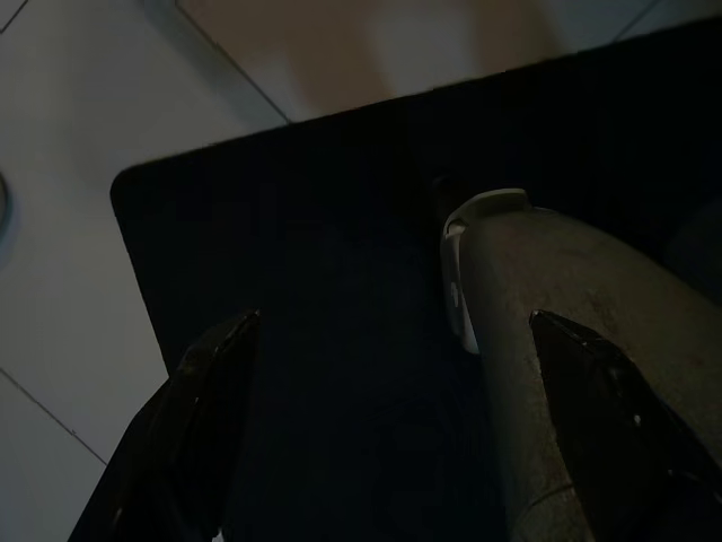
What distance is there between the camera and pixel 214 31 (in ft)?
1.856

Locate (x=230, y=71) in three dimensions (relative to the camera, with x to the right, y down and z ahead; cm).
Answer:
(-16.8, -25.5, 57.4)

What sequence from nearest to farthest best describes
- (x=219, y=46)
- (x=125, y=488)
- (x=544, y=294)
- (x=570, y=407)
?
(x=125, y=488)
(x=570, y=407)
(x=544, y=294)
(x=219, y=46)

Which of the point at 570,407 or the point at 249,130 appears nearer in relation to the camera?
the point at 570,407

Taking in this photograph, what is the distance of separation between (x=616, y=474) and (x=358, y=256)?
1.815 ft

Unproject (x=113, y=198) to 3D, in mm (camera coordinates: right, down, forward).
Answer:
(-340, -101, 615)

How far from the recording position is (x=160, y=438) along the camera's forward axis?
0.229 ft

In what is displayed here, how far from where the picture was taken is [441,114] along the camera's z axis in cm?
60.9

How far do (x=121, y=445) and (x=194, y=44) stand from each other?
2.001ft

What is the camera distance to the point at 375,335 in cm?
64.5

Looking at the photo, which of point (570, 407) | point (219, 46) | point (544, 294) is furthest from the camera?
point (219, 46)

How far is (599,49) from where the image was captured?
0.586m

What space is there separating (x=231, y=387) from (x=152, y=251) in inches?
23.74

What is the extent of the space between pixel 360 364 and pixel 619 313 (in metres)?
0.541

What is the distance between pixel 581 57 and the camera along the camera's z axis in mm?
589

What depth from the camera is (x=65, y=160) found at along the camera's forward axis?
59.5 cm

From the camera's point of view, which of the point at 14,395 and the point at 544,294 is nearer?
the point at 544,294

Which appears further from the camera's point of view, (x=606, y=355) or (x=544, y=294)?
(x=544, y=294)

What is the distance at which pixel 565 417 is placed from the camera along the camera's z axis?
0.094 meters

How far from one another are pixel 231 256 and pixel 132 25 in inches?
12.28

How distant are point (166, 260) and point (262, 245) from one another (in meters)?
0.135

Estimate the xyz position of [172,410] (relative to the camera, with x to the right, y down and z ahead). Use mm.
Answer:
(-31, 22, 74)

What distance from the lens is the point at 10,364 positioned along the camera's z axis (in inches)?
25.27
